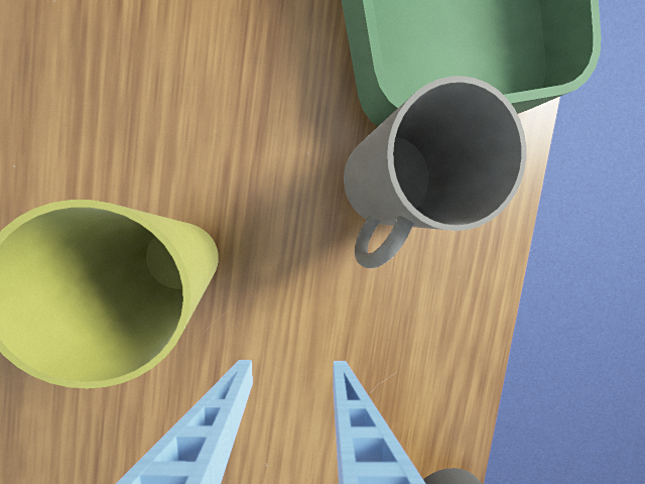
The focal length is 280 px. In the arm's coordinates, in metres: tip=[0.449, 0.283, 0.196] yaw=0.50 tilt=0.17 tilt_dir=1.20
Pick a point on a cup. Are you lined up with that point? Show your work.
Cup: at (98, 290)
Going straight down, the gripper lands at: (286, 290)
Error right in the picture: about -0.113 m
Error up in the picture: about 0.018 m
Picture right, in the arm's axes = (cos(yaw), sin(yaw)) = (cos(0.50), sin(0.50)) = (0.878, 0.479)
Picture up, in the arm's axes = (-sin(yaw), cos(yaw)) = (-0.479, 0.878)
Move = error right * picture right + error up * picture up = -0.113 * (0.878, 0.479) + 0.018 * (-0.479, 0.878) = (-0.108, -0.038) m
Target = tip + move = (0.449, 0.283) + (-0.108, -0.038) = (0.341, 0.245) m
Distance to move = sqrt((-0.108)^2 + (-0.038)^2) = 0.114 m
Lined up (within 0.02 m)? 0.114 >= 0.02, so no
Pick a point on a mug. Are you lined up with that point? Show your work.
Mug: at (436, 164)
Going straight down, the gripper lands at: (286, 290)
Error right in the picture: about 0.121 m
Error up in the picture: about 0.107 m
Picture right, in the arm's axes = (cos(yaw), sin(yaw)) = (cos(0.50), sin(0.50)) = (0.878, 0.479)
Picture up, in the arm's axes = (-sin(yaw), cos(yaw)) = (-0.479, 0.878)
Move = error right * picture right + error up * picture up = 0.121 * (0.878, 0.479) + 0.107 * (-0.479, 0.878) = (0.055, 0.152) m
Target = tip + move = (0.449, 0.283) + (0.055, 0.152) = (0.504, 0.435) m
Distance to move = sqrt(0.055^2 + 0.152^2) = 0.162 m
Lined up (within 0.02 m)? 0.162 >= 0.02, so no
